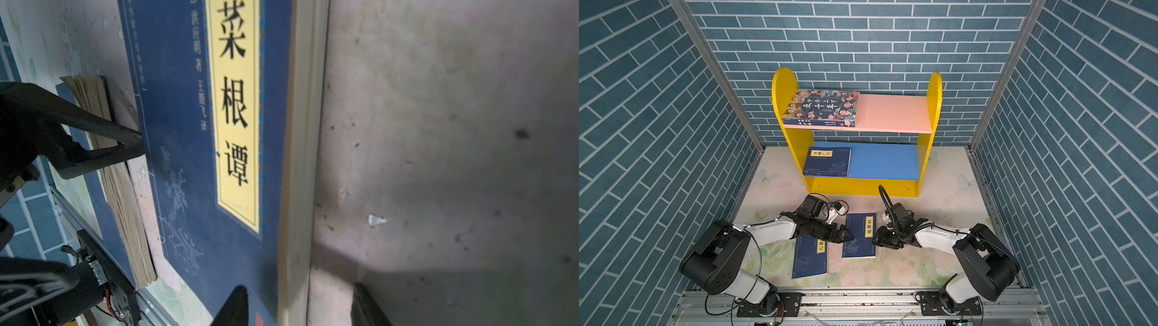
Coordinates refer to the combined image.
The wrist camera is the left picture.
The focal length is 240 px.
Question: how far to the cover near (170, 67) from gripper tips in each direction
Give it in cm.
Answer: 6.1cm to the left, 7.2cm up and 6.6cm forward in the hand's frame.

